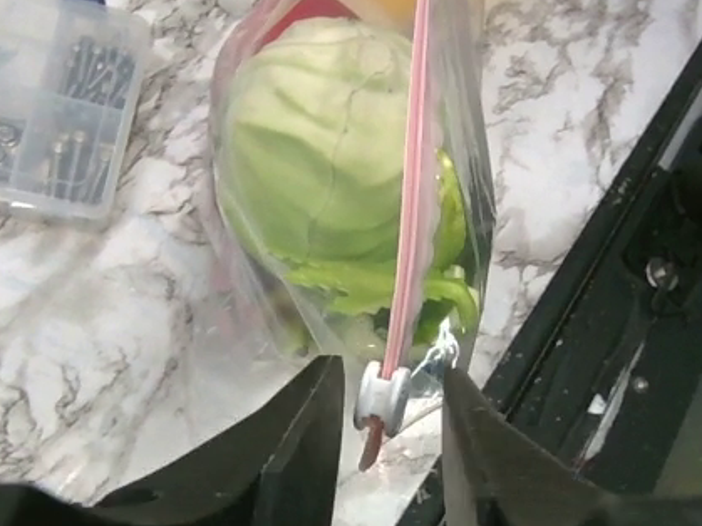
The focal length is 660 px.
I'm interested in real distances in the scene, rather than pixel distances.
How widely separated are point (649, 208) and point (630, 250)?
48 millimetres

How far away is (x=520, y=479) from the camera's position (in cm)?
8.2

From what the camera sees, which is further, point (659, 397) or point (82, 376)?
point (659, 397)

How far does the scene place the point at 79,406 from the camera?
1.260 feet

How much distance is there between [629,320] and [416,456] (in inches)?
8.33

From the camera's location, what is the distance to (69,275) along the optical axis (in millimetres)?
407

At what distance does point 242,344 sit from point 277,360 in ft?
0.08

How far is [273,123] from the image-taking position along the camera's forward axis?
210 mm

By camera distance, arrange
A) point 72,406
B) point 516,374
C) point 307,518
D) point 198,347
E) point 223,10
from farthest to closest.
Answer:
point 223,10 → point 516,374 → point 198,347 → point 72,406 → point 307,518

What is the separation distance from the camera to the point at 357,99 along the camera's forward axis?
0.20 metres

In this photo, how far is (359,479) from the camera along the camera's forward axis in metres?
0.41

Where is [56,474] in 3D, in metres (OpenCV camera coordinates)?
(-0.162, 0.117, 0.370)

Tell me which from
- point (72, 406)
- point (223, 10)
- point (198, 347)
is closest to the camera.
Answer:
point (72, 406)

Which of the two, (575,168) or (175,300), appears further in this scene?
(575,168)

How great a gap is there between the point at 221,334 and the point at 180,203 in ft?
0.30

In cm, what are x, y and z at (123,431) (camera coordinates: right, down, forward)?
(-13.0, 9.7, 38.5)

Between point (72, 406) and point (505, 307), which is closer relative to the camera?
point (72, 406)

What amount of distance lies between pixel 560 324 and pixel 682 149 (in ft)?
0.73

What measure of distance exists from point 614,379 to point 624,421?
3.2 centimetres

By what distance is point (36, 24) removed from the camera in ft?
1.43

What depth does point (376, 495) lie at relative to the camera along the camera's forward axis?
0.41 metres

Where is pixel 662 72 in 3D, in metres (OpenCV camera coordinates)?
(0.296, -0.181, 0.605)

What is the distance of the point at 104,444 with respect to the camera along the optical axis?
38.0 cm
